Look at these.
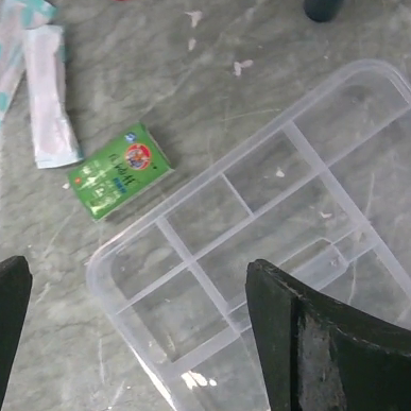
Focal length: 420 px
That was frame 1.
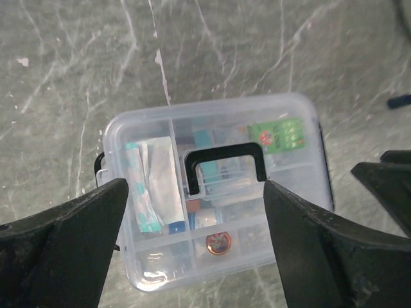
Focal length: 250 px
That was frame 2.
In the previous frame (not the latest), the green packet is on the left.
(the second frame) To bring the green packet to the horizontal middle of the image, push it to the left.
